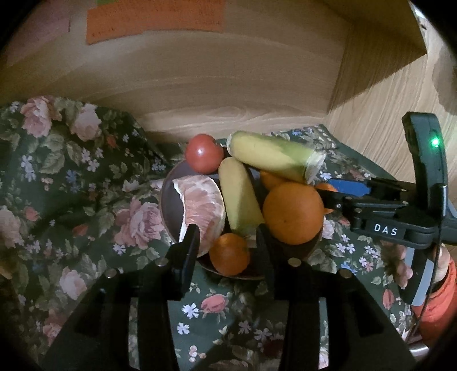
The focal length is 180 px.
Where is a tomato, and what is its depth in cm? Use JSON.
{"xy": [203, 155], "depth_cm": 20.3}
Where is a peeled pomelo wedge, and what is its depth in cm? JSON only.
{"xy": [200, 196], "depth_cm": 17.8}
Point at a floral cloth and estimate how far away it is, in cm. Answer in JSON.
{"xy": [81, 171], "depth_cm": 14.4}
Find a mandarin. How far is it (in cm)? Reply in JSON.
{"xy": [292, 210], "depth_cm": 14.5}
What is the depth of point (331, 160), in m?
0.321
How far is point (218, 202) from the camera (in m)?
0.174
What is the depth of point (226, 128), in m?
0.322
